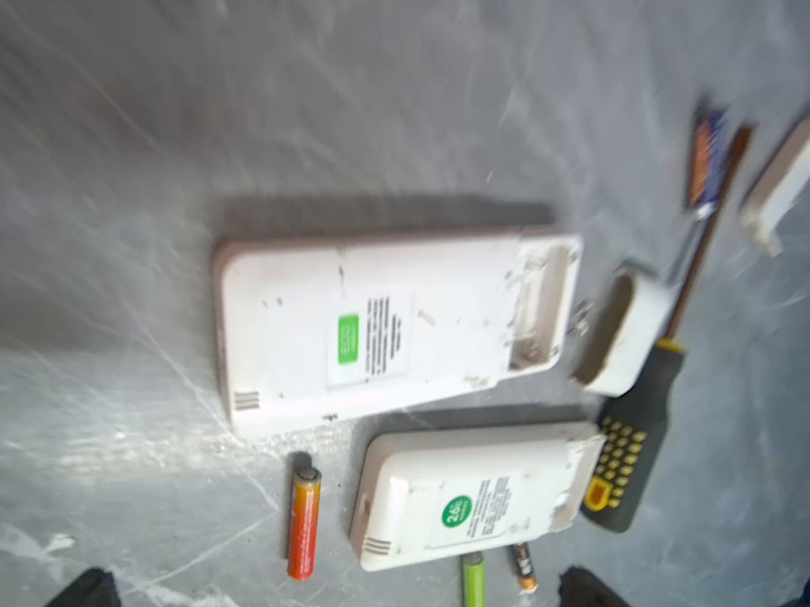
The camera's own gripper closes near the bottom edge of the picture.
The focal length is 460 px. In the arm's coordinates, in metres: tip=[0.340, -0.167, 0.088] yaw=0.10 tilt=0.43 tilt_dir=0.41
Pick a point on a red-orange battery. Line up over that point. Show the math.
Red-orange battery: at (308, 476)
Going straight down, the gripper lands at: (260, 446)
Gap right in the picture ≈ 0.021 m
Gap up in the picture ≈ -0.025 m
Picture right, in the arm's axes = (cos(yaw), sin(yaw)) = (cos(0.10), sin(0.10)) = (0.995, 0.100)
Picture up, in the arm's axes = (-sin(yaw), cos(yaw)) = (-0.100, 0.995)
Move = gap right × picture right + gap up × picture up = 0.021 × (0.995, 0.100) + (-0.025) × (-0.100, 0.995) = (0.023, -0.023) m
New position = tip + move = (0.340, -0.167) + (0.023, -0.023) = (0.363, -0.190) m
Length of the move = √(0.023² + (-0.023)²) = 0.033 m
Lined up already (within 0.02 m)? 0.033 ≥ 0.02, so no
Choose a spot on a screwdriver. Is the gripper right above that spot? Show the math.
Screwdriver: at (636, 416)
Going straight down, the gripper lands at: (260, 446)
Gap right in the picture ≈ 0.191 m
Gap up in the picture ≈ -0.033 m (measured parallel to the ground, though from here the point appears above the landing spot)
Picture right, in the arm's axes = (cos(yaw), sin(yaw)) = (cos(0.10), sin(0.10)) = (0.995, 0.100)
Picture up, in the arm's axes = (-sin(yaw), cos(yaw)) = (-0.100, 0.995)
Move = gap right × picture right + gap up × picture up = 0.191 × (0.995, 0.100) + (-0.033) × (-0.100, 0.995) = (0.193, -0.014) m
New position = tip + move = (0.340, -0.167) + (0.193, -0.014) = (0.533, -0.181) m
Length of the move = √(0.193² + (-0.014)²) = 0.194 m
Lined up (within 0.02 m)? 0.194 ≥ 0.02, so no
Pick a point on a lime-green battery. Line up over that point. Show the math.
Lime-green battery: at (472, 567)
Going straight down, the gripper lands at: (260, 446)
Gap right in the picture ≈ 0.106 m
Gap up in the picture ≈ -0.100 m
Picture right, in the arm's axes = (cos(yaw), sin(yaw)) = (cos(0.10), sin(0.10)) = (0.995, 0.100)
Picture up, in the arm's axes = (-sin(yaw), cos(yaw)) = (-0.100, 0.995)
Move = gap right × picture right + gap up × picture up = 0.106 × (0.995, 0.100) + (-0.100) × (-0.100, 0.995) = (0.115, -0.089) m
New position = tip + move = (0.340, -0.167) + (0.115, -0.089) = (0.455, -0.256) m
Length of the move = √(0.115² + (-0.089)²) = 0.145 m
Lined up already (within 0.02 m)? 0.145 ≥ 0.02, so no
